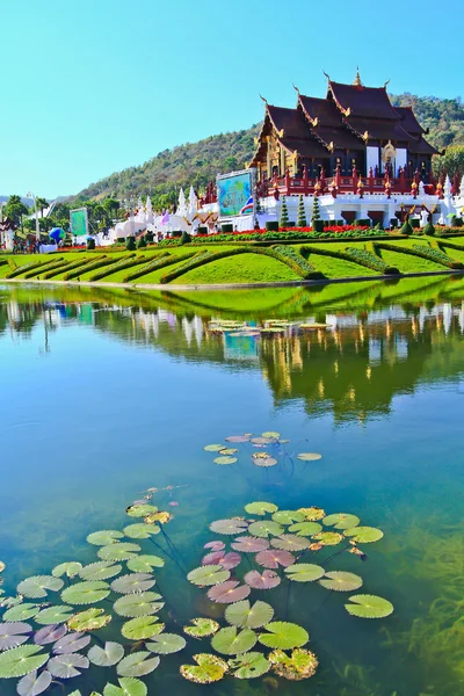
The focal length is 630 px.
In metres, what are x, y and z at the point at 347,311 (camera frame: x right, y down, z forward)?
(3.85, -1.22, 20.89)

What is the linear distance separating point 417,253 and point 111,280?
64.6ft

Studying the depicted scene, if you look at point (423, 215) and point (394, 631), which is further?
point (423, 215)

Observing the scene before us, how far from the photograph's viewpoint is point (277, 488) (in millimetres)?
6953

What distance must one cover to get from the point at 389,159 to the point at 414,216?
6635mm

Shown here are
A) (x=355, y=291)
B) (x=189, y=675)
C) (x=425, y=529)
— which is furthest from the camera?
(x=355, y=291)

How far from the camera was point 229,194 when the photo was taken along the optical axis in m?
49.8

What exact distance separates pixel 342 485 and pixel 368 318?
12.6 m

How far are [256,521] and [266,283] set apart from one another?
87.7 feet

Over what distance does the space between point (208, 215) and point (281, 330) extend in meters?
41.6

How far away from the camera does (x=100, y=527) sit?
247 inches

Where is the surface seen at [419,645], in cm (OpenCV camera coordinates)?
(132, 210, 442)

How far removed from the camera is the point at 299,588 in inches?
199

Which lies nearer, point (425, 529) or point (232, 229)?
point (425, 529)

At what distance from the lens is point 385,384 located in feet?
36.8

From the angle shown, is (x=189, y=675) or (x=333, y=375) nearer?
(x=189, y=675)

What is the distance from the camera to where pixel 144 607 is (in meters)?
4.84

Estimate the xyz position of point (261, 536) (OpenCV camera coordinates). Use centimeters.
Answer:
(27, 174, 579)

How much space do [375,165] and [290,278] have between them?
1204 inches

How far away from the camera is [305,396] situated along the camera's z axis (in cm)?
1073

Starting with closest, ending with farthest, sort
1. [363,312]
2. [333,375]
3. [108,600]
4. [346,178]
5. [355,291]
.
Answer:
1. [108,600]
2. [333,375]
3. [363,312]
4. [355,291]
5. [346,178]

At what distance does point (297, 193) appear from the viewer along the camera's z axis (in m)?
52.0

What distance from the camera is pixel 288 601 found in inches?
193
